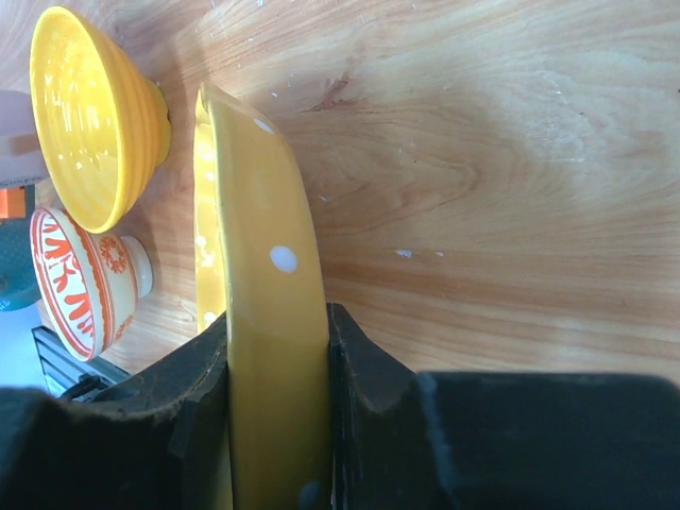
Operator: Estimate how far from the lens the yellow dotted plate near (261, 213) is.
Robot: ~10.5 cm
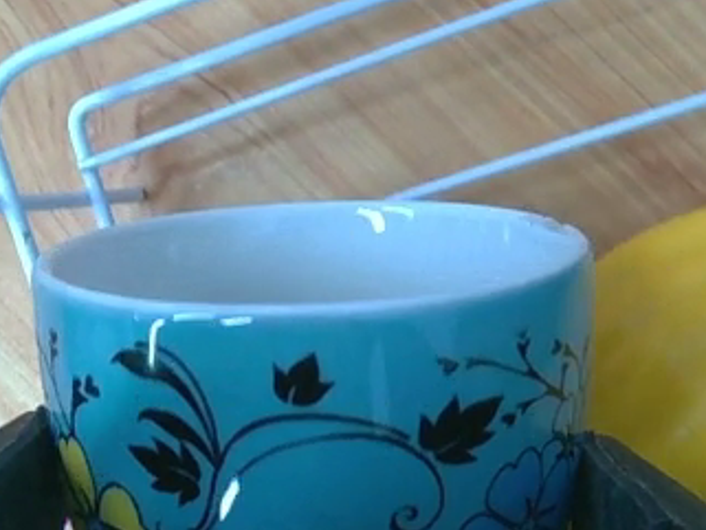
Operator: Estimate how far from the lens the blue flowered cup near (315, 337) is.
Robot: ~10.2 cm
